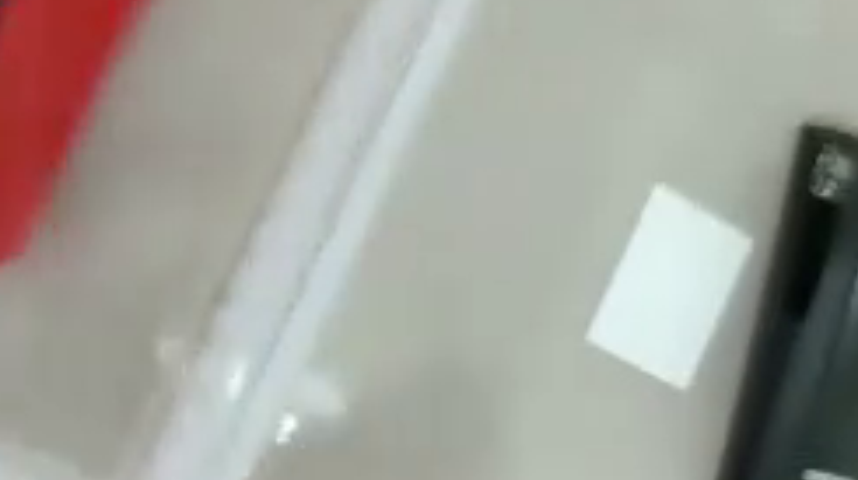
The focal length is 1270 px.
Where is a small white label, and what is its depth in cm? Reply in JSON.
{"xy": [674, 282], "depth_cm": 36.9}
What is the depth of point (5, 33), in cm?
24.9
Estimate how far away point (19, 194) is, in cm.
28.2
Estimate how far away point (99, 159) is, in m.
0.336
